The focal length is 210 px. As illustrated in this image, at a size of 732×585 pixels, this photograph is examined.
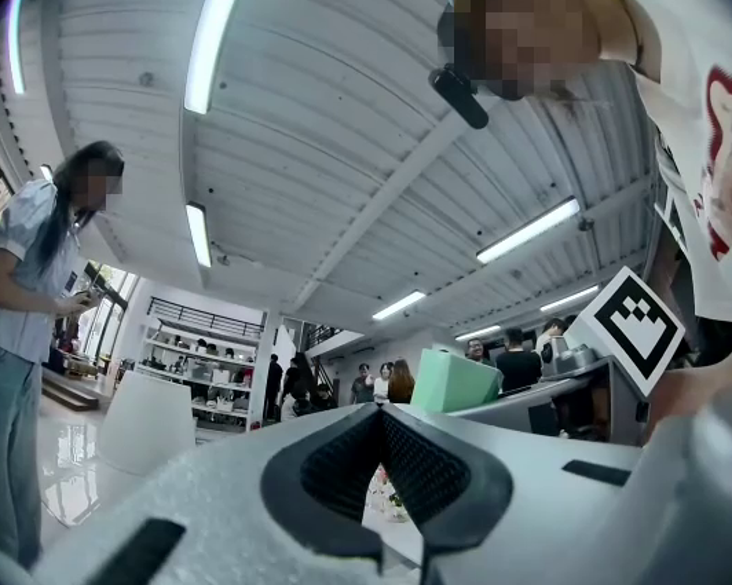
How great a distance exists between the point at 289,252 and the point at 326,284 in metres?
0.862

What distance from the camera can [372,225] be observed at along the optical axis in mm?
2591

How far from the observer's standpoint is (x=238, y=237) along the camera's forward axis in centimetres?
279.2

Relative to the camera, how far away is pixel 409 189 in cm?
210.1

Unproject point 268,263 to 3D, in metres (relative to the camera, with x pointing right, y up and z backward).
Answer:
(-1.618, 0.490, -3.309)

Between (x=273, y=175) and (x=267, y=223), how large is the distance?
76.9 cm

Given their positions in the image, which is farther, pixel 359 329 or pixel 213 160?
pixel 359 329

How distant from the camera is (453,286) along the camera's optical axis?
3.701 m

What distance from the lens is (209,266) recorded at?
271.0cm

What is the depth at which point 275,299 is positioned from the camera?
459.7cm

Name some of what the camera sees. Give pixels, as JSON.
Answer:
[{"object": "cup", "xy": [456, 381]}]

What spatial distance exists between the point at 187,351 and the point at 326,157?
3641 millimetres

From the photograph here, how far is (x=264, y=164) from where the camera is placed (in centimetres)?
185.2

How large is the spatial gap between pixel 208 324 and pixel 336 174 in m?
7.092

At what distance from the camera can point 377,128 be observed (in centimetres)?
156.8

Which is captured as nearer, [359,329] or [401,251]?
[401,251]

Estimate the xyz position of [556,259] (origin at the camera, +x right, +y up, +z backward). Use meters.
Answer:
(3.327, 0.625, -2.820)

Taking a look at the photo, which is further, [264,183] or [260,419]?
[260,419]
